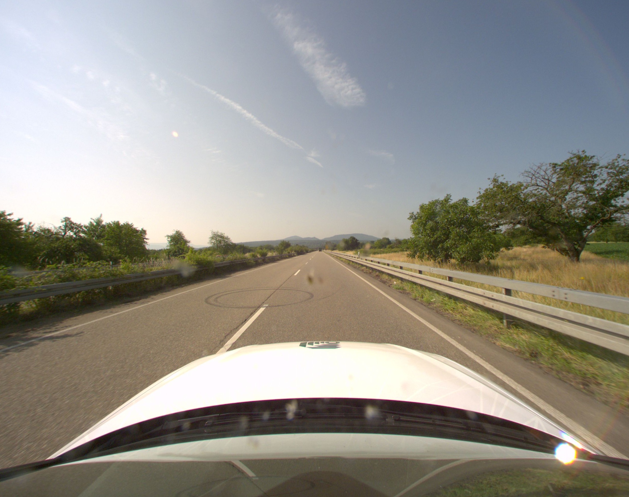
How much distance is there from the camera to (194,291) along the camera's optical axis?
9.52m

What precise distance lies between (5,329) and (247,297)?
17.4ft

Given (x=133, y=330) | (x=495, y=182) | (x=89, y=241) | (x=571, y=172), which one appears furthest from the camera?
(x=89, y=241)

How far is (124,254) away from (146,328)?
41.4m

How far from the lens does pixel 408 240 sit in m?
24.9

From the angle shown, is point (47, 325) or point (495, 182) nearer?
point (47, 325)

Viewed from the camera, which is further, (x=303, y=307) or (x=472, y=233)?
(x=472, y=233)

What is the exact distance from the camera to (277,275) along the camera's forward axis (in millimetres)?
15255

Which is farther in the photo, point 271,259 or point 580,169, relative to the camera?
point 271,259

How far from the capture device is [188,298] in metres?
8.15

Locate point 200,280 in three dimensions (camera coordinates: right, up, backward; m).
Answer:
(-6.37, -1.77, -13.92)

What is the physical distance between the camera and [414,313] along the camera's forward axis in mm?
5747

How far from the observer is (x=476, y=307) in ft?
17.7

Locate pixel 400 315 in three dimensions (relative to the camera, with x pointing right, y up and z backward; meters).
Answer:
(1.98, -1.52, -5.64)

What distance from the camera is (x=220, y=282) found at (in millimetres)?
12324

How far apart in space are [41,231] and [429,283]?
37834 mm

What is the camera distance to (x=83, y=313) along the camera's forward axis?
22.1 feet

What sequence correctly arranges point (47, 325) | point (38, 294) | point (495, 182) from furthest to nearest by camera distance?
point (495, 182) → point (38, 294) → point (47, 325)

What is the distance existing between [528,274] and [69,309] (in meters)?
22.5

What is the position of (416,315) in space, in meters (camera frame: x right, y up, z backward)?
(2.33, -1.49, -5.59)

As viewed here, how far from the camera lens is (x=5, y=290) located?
5602mm

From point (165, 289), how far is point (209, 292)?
3038 millimetres

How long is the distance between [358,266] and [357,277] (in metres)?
7.72
